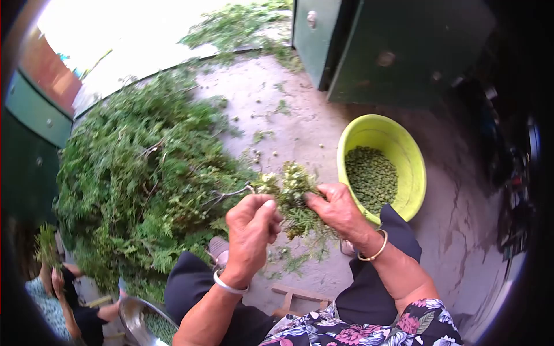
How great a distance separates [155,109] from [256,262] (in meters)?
0.794

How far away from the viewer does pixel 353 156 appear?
774 millimetres

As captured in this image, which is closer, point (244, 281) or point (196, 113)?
point (244, 281)

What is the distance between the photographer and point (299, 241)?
65.6 centimetres

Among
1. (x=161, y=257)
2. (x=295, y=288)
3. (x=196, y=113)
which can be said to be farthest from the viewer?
(x=196, y=113)

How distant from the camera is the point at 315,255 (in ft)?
2.116

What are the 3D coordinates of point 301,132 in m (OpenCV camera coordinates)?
(0.151, -0.157, 0.814)

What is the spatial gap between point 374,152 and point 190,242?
3.040 ft

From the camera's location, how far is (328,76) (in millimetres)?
683

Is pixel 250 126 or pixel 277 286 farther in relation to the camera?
pixel 250 126

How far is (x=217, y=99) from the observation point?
824mm

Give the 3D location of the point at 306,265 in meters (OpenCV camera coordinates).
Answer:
(0.152, 0.409, 0.639)

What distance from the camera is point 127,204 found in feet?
1.755

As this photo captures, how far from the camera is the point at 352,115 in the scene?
870mm

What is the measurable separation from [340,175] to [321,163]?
0.204 m

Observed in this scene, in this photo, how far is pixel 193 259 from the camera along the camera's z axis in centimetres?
37.1

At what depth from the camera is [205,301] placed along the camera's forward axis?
0.643 feet

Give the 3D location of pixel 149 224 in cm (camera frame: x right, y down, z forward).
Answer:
(-42.4, 20.6, 49.8)

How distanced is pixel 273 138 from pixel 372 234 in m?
0.635

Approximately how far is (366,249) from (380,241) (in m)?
0.026

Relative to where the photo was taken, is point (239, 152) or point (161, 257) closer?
point (161, 257)

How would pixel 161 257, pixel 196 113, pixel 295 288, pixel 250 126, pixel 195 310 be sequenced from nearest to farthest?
pixel 195 310 → pixel 161 257 → pixel 295 288 → pixel 196 113 → pixel 250 126

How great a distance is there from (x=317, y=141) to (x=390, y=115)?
0.544 metres
